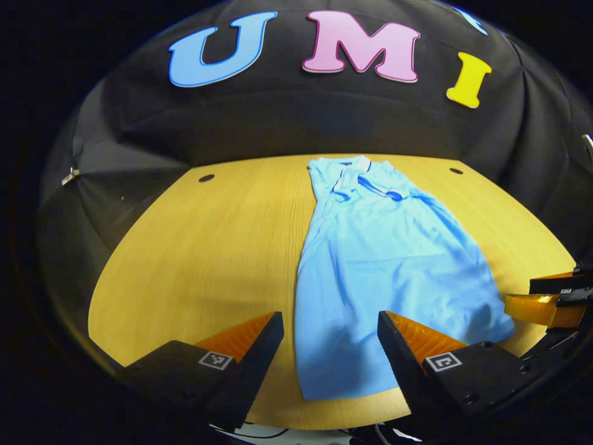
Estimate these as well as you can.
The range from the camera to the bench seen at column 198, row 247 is 32 centimetres.
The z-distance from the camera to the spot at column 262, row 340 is 10 centimetres.
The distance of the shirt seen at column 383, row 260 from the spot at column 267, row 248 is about 17 centimetres.
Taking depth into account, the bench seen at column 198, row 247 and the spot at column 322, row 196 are 26 centimetres apart.
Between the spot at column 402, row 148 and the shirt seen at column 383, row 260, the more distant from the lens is the spot at column 402, row 148.
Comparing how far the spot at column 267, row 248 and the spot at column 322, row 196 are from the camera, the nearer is the spot at column 267, row 248.
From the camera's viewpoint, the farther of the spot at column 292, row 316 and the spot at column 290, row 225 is the spot at column 290, row 225.
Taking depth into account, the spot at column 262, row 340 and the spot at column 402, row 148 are 74 centimetres apart.
